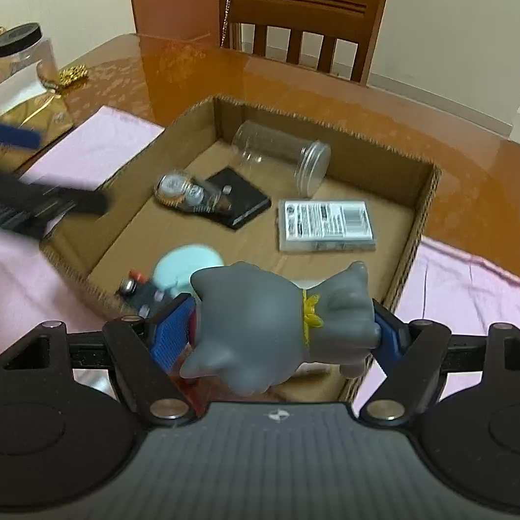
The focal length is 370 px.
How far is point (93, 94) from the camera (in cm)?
53.3
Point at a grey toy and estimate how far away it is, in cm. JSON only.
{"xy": [276, 328], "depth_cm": 11.3}
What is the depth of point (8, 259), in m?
0.319
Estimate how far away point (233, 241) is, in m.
0.327
